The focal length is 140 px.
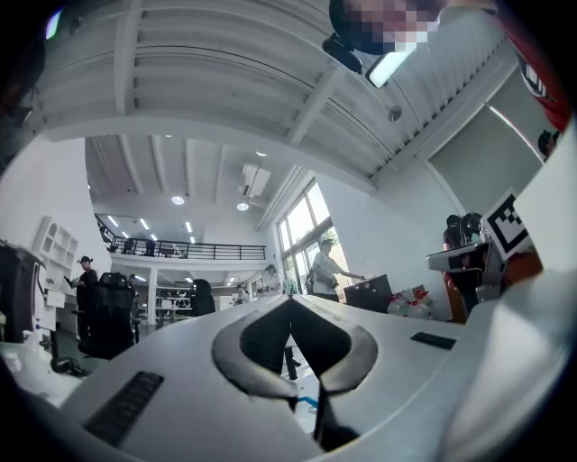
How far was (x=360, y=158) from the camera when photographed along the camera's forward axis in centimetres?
237.6

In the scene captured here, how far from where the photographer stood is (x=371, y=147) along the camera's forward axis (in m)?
2.158

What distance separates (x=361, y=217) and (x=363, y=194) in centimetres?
60.3

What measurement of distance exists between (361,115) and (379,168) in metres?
1.477

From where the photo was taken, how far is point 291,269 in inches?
272.19

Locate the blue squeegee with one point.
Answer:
(306, 399)

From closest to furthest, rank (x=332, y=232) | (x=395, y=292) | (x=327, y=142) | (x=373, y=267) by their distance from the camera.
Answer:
1. (x=327, y=142)
2. (x=395, y=292)
3. (x=373, y=267)
4. (x=332, y=232)

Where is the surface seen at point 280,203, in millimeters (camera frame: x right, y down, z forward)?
(-506, -1357, 7073)

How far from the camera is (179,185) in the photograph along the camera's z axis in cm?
620.1

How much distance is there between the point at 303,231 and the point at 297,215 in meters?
1.018

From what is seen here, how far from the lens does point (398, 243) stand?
2452mm

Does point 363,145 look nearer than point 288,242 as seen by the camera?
Yes

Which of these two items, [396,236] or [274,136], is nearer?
[274,136]

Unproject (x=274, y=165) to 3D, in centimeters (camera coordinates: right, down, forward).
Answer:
(-74.7, -298.3, 605.1)

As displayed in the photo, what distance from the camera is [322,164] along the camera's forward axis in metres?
2.023

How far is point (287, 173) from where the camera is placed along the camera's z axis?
651.0 centimetres

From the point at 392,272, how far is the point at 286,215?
595.9 centimetres

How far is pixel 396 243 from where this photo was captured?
97.89 inches
